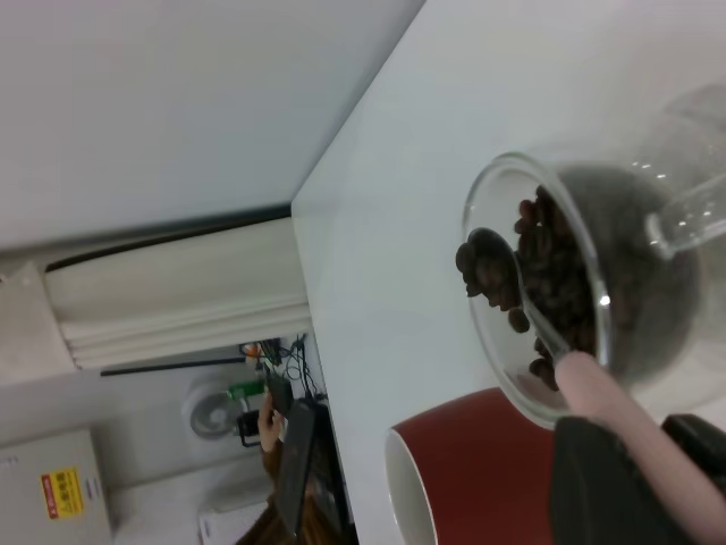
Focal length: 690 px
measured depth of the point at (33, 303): 0.917 m
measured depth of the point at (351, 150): 0.660 m
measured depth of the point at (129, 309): 0.934 m
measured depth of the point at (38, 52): 0.441 m
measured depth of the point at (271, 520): 2.150 m
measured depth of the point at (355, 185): 0.670 m
